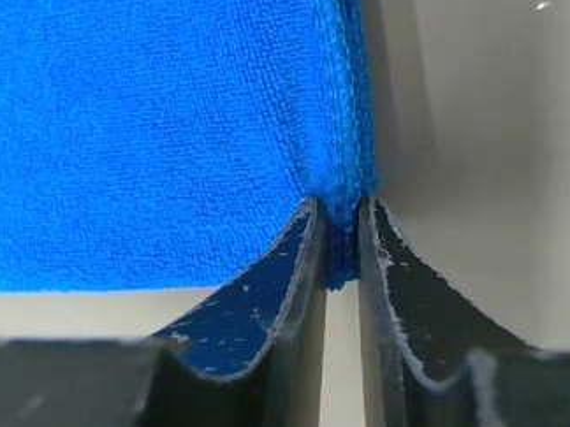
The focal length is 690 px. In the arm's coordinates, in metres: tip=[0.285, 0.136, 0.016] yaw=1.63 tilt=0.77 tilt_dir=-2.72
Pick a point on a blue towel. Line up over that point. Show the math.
Blue towel: at (81, 46)
Going straight down, the gripper lands at: (349, 206)
Gap right in the picture ~ -0.070 m
Gap up in the picture ~ 0.033 m
Picture right, in the arm's axes = (cos(yaw), sin(yaw)) = (cos(1.63), sin(1.63)) = (-0.059, 0.998)
Picture up, in the arm's axes = (-sin(yaw), cos(yaw)) = (-0.998, -0.059)
Move = gap right * picture right + gap up * picture up = -0.070 * (-0.059, 0.998) + 0.033 * (-0.998, -0.059) = (-0.029, -0.072) m
Target = tip + move = (0.285, 0.136) + (-0.029, -0.072) = (0.256, 0.064) m
Length of the move = sqrt((-0.029)**2 + (-0.072)**2) = 0.078 m
Lined up to begin with (within 0.02 m)? 0.078 >= 0.02, so no
